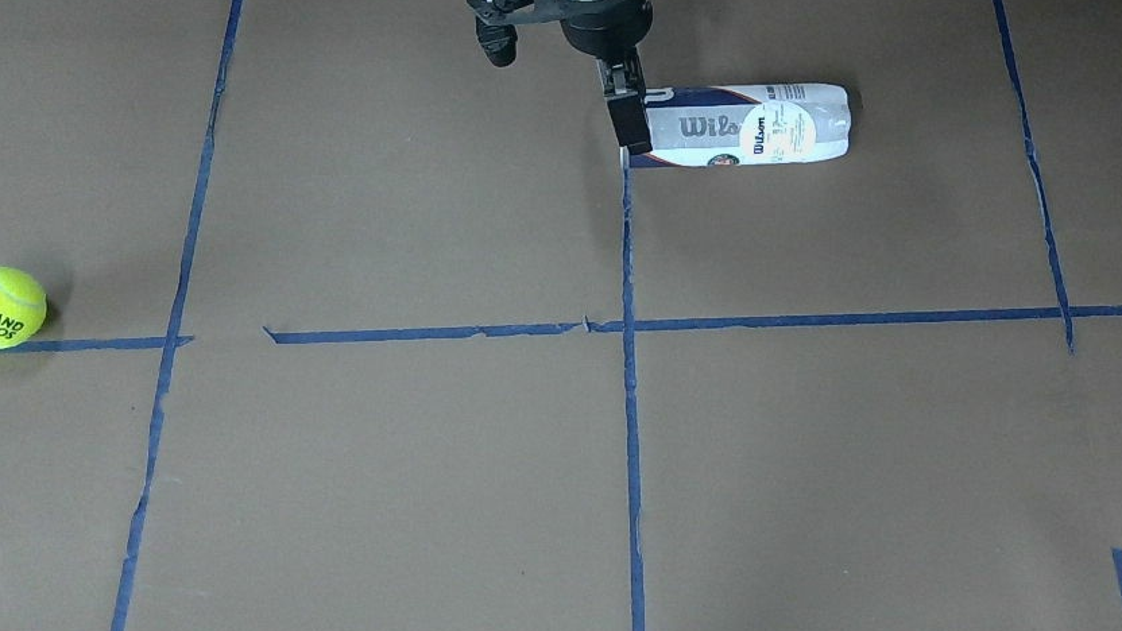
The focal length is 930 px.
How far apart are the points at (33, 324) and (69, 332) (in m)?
0.028
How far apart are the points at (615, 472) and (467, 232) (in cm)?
25.9
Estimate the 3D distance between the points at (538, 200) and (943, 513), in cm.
45.4
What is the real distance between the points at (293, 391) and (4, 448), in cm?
23.2
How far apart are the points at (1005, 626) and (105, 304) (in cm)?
81.2
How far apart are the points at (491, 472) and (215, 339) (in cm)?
27.2
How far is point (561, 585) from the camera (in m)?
0.747
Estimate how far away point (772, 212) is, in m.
0.884
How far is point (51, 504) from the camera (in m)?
0.752
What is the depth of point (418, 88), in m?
0.924
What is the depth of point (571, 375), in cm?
81.1
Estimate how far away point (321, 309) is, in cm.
82.6
